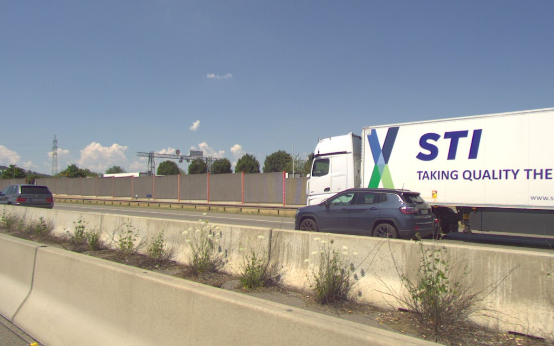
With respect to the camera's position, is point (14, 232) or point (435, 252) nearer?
point (435, 252)

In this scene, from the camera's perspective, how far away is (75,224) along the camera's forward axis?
1140cm

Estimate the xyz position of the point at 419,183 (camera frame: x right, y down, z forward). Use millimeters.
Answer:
(4976, 355, 13921)

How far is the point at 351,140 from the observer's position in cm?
1606

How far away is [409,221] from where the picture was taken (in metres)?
10.3

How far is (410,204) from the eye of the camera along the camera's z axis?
10.4 m

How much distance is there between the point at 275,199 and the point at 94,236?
31.0m

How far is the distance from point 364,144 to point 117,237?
9696 mm

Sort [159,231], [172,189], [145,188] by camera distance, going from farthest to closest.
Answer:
[145,188] → [172,189] → [159,231]

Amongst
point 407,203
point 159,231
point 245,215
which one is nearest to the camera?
point 159,231

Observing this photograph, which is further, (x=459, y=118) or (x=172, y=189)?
(x=172, y=189)

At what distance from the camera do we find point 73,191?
73.9 m

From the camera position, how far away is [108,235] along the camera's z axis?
9.91m

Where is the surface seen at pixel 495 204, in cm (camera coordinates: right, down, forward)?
(675, 94, 1225)

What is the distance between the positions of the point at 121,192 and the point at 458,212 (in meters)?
58.7

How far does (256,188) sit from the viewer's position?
42042 mm

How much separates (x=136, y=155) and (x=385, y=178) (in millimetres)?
49479

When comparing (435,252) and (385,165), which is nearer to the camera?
(435,252)

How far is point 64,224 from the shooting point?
39.0 feet

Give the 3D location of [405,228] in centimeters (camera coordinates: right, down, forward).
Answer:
(337, 140, 1046)

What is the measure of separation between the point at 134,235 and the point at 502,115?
11.1m

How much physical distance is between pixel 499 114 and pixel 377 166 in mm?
4536

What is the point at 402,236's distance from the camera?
34.2 ft
